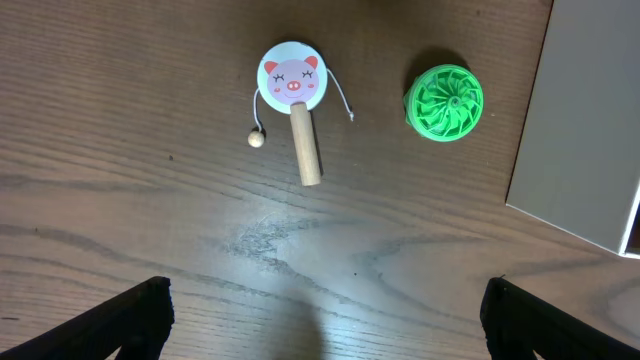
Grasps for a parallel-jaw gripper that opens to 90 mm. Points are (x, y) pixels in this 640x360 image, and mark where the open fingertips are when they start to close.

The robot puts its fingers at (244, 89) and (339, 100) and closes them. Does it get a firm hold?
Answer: Yes

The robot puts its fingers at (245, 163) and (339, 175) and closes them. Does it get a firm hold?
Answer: No

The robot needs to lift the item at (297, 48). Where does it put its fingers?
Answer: [[244, 100], [341, 102]]

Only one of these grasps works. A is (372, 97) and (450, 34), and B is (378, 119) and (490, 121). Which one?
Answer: B

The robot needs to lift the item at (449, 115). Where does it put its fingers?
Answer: [[432, 54], [438, 153]]

